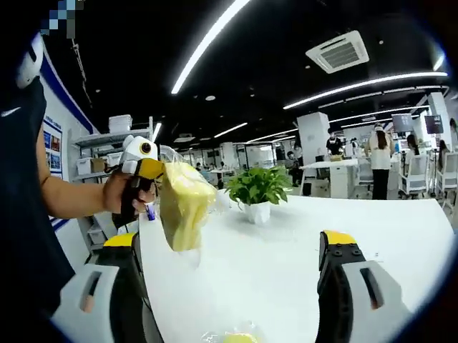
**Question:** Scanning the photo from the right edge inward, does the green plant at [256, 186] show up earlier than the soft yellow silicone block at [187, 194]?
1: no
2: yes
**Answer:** 2

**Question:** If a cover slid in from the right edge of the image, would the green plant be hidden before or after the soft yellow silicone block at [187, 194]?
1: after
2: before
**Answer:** 2

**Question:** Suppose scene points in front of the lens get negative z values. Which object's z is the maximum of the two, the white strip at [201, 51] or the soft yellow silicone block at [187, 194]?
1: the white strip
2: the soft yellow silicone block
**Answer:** 2

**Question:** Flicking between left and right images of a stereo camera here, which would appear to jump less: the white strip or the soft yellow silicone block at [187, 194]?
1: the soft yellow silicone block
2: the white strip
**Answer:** 2

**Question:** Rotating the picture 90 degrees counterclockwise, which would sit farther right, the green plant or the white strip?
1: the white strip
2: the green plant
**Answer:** 2

